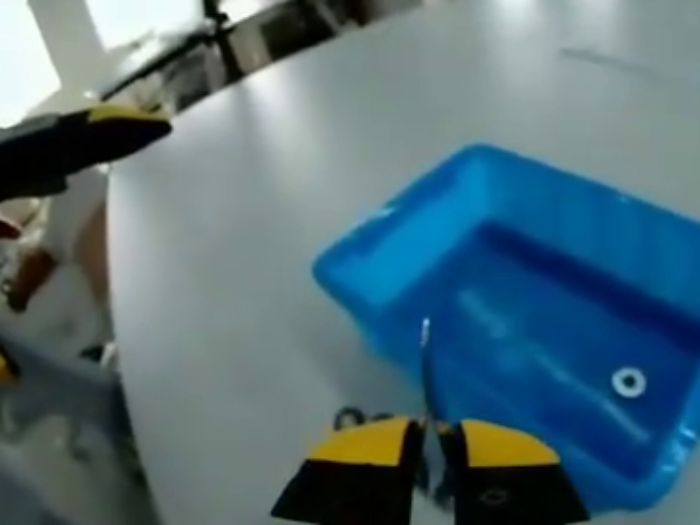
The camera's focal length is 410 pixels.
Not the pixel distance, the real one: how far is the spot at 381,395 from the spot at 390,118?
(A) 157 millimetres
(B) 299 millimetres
(B)
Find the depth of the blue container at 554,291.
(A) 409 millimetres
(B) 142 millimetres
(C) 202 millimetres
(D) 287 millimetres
(C)
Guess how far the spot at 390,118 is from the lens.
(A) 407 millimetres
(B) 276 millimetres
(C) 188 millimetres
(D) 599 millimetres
(A)
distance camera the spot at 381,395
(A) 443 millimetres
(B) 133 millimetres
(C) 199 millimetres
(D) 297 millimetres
(C)
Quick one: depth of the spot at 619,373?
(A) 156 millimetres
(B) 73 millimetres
(A)
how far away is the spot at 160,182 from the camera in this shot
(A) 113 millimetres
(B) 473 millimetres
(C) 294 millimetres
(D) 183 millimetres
(B)
